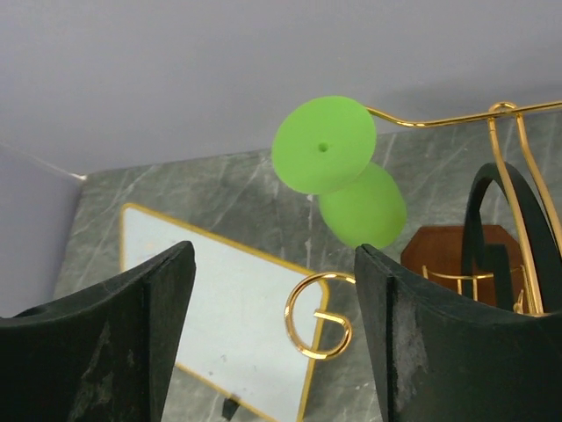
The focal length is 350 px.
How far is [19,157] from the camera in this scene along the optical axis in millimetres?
639

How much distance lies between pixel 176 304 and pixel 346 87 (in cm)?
37.1

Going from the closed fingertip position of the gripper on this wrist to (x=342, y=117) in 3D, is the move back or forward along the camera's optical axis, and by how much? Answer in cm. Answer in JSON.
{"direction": "forward", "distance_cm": 8.8}

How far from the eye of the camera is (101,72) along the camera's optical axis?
0.420 metres

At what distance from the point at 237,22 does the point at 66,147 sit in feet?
1.484

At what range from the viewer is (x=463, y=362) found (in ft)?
0.211

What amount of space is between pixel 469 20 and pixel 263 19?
0.642ft

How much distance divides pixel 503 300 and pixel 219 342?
0.318 meters

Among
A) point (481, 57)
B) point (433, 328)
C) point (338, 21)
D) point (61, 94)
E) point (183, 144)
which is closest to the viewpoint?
point (433, 328)

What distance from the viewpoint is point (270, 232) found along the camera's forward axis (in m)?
0.521

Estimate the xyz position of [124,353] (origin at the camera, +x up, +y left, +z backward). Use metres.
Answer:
(-0.035, 0.039, -0.082)

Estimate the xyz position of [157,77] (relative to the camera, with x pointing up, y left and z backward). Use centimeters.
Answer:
(16.2, 16.2, -42.7)

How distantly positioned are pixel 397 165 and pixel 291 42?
225mm

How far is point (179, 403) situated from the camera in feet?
1.585

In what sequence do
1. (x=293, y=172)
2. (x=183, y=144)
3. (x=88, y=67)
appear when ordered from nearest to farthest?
1. (x=293, y=172)
2. (x=88, y=67)
3. (x=183, y=144)

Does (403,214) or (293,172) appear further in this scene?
(403,214)

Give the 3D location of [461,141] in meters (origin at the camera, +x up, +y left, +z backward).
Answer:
(0.091, -0.235, -0.464)

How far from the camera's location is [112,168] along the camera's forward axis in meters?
0.697

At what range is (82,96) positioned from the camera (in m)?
0.468

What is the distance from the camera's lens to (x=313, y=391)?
1.399 feet

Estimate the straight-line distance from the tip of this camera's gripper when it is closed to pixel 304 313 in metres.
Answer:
0.224

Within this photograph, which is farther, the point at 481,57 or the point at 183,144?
the point at 183,144

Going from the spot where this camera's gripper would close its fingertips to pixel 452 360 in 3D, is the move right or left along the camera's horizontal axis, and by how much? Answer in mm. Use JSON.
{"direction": "right", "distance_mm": 36}

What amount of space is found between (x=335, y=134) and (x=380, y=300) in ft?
0.479

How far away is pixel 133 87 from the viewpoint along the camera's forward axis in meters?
0.446

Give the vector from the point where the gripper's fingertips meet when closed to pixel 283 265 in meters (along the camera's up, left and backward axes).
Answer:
(-0.041, 0.001, -0.204)
